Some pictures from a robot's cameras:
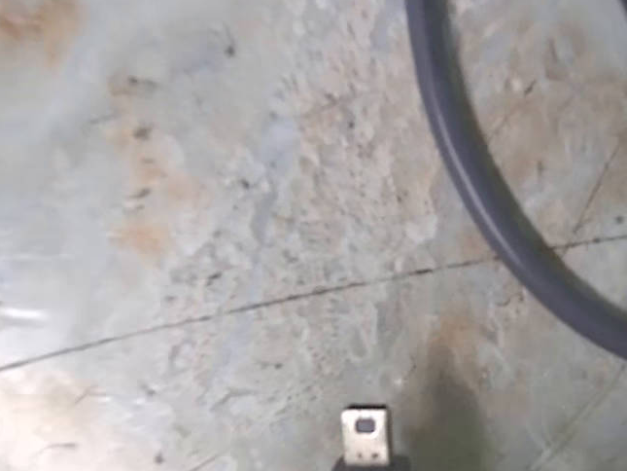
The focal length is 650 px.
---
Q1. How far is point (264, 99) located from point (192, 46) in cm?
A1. About 1.3 centimetres apart.

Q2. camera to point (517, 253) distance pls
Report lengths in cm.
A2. It's roughly 9.9 centimetres from the lens.

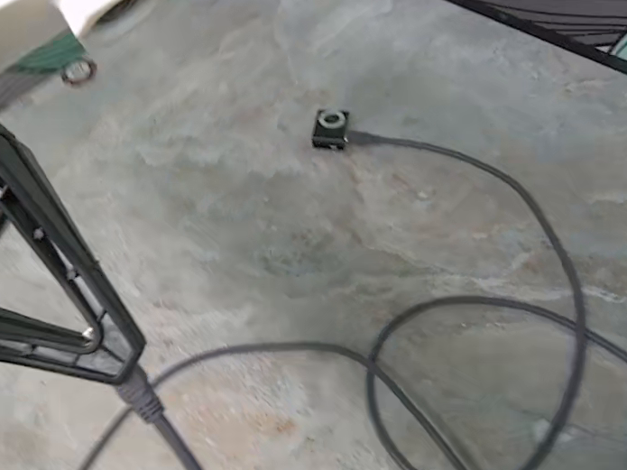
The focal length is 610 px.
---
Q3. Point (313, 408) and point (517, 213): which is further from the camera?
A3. Point (517, 213) is further.

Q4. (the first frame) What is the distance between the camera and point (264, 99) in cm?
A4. Around 10.4 centimetres.

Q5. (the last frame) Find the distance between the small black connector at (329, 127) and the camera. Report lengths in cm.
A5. Roughly 57.4 centimetres.

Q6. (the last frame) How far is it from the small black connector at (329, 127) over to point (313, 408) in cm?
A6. I get 24.6 centimetres.

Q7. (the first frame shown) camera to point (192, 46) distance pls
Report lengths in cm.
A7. Approximately 10.6 centimetres.

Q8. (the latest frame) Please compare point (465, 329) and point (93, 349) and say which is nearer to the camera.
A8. Point (93, 349) is nearer the lens.

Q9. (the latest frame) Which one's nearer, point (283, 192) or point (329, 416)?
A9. Point (329, 416), by the look of it.

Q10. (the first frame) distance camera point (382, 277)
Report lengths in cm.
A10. I'd estimate 10.1 centimetres.

